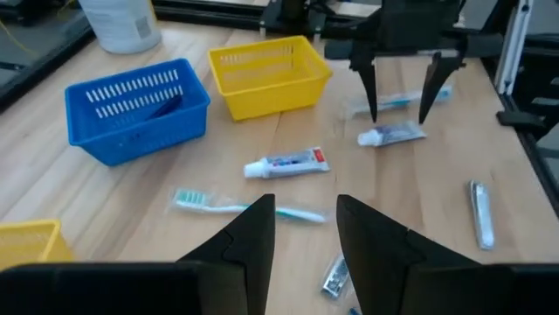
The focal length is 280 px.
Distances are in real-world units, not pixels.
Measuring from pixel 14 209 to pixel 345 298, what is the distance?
355 millimetres

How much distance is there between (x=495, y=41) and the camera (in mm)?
282

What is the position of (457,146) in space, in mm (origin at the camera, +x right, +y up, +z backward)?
(235, 18, -376)

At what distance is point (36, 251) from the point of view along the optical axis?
0.247m

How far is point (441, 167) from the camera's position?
352 mm

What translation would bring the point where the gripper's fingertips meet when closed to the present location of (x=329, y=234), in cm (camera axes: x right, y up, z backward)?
(3.9, -5.7, -18.3)

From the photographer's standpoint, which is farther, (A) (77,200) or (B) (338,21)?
(B) (338,21)

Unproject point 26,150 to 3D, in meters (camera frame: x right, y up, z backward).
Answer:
(-0.323, 0.012, -0.354)

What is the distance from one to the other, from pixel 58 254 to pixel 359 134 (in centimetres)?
34.7

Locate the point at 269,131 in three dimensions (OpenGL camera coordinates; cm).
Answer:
(-1.7, 3.9, -38.5)

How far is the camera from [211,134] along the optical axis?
38.1 cm

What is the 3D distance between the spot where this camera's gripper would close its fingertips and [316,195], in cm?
21.6

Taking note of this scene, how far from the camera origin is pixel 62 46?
48.5 centimetres

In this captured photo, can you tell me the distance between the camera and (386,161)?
0.356m

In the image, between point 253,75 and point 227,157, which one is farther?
point 253,75

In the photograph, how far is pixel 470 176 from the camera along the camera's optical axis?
34.4 centimetres

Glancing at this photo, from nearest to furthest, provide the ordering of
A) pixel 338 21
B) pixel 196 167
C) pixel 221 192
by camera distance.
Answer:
pixel 221 192, pixel 196 167, pixel 338 21

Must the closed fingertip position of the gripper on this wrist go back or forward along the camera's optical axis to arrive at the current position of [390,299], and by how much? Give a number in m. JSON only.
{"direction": "back", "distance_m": 0.045}

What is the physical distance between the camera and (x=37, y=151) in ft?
1.161

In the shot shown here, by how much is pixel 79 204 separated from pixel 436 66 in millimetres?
420

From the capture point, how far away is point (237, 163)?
1.148 ft

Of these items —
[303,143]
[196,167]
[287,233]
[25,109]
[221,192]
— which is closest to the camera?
[287,233]

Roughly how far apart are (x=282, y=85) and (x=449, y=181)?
23.7 centimetres

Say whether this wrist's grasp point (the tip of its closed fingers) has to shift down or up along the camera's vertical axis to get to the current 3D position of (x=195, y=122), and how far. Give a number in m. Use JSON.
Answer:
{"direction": "up", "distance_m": 0.065}

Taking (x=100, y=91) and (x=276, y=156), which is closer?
(x=276, y=156)

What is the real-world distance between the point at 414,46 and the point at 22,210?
0.447 m

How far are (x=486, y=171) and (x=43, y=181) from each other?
53.4 centimetres
